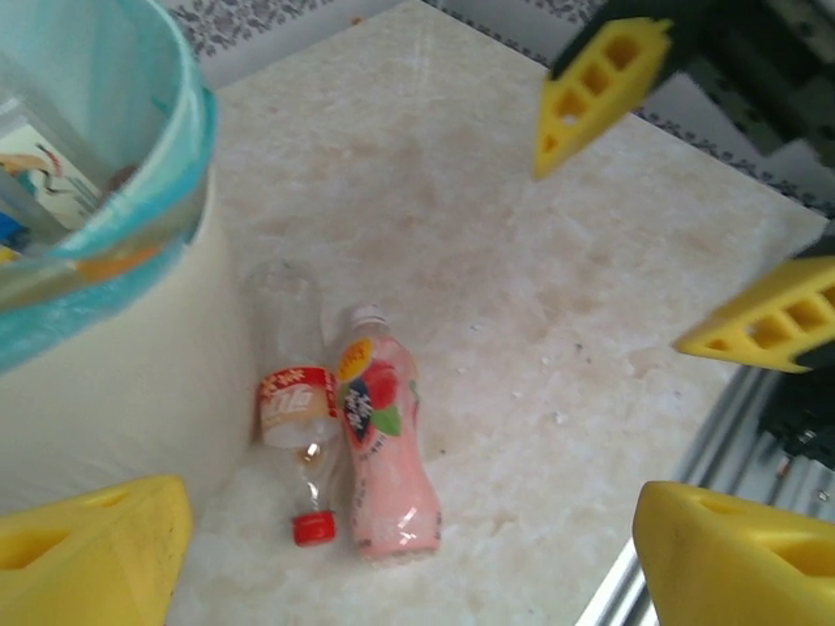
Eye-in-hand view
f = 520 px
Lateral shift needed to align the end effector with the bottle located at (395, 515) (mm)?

11 mm to the left.

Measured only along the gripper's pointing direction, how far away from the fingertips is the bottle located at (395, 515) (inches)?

Close to 7.2 in.

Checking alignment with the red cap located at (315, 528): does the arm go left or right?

Left, as far as I can tell.

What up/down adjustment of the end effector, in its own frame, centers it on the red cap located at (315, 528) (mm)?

Move the gripper 218 mm down.

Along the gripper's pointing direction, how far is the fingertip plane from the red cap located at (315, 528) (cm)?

Around 18.7 cm forward.

